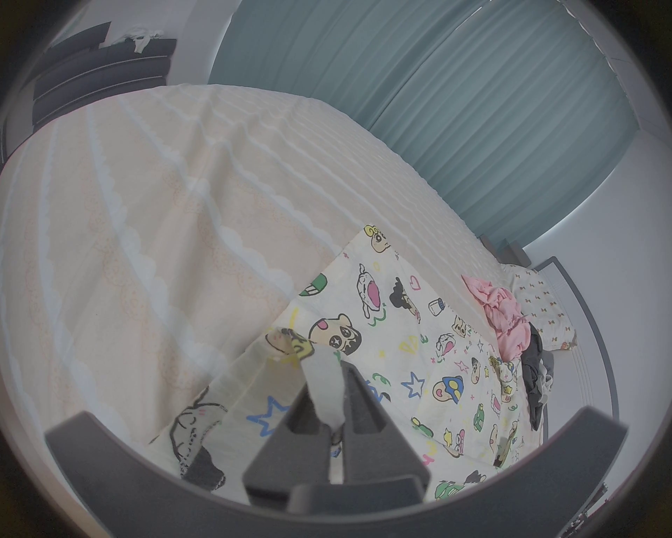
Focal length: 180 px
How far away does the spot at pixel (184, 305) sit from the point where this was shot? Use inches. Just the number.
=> 3.7
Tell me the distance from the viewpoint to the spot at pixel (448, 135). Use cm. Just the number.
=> 93.6
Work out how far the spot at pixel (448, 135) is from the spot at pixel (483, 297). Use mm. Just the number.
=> 1194
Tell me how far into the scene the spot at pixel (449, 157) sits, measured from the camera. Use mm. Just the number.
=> 1030
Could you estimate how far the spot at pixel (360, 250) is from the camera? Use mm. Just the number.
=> 214
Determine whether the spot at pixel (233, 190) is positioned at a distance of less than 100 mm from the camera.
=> No
